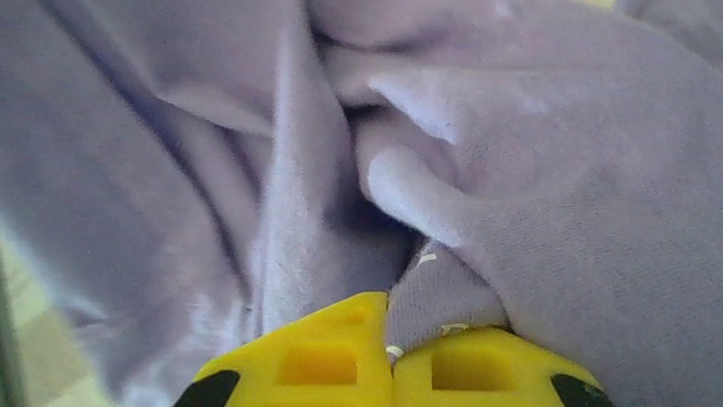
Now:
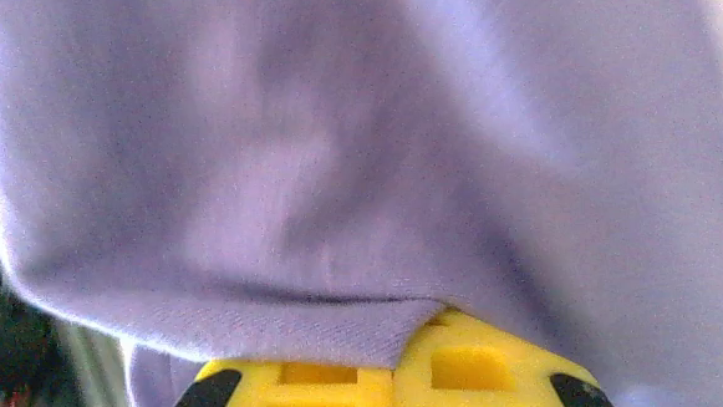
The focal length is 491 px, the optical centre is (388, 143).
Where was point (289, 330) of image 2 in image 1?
moved
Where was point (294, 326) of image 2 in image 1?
moved
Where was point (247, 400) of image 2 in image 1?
on the gripper
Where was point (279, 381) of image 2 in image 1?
on the gripper
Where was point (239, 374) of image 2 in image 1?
on the gripper
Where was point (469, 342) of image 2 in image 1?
moved
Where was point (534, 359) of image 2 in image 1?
on the gripper
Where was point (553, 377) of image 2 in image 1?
on the gripper
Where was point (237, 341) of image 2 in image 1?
moved
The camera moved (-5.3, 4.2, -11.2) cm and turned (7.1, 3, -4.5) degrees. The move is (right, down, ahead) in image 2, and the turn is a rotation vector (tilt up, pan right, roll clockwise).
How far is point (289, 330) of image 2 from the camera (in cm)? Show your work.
Match in image 1: it moved, so can't triangulate
Depth ≈ 7.0 cm
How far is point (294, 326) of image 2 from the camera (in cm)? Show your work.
Match in image 1: it moved, so can't triangulate
Depth ≈ 7.1 cm
